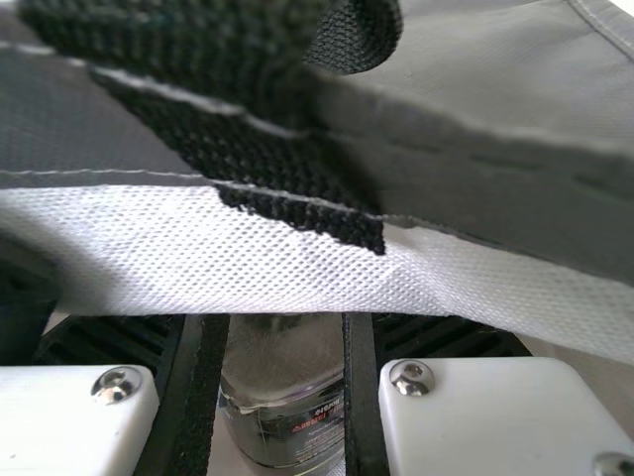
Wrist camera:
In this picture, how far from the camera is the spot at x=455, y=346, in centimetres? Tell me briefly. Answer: The spot at x=455, y=346 is at a depth of 7.8 centimetres.
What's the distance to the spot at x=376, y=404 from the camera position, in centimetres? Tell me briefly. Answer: The spot at x=376, y=404 has a depth from the camera of 6.6 centimetres.
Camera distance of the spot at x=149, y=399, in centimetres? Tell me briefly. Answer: The camera is separated from the spot at x=149, y=399 by 6.3 centimetres.
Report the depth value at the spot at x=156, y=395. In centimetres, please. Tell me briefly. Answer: The spot at x=156, y=395 lies at roughly 6.6 centimetres from the camera.
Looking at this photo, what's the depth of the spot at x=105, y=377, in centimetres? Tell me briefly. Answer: The estimated depth of the spot at x=105, y=377 from the camera is 6.4 centimetres.
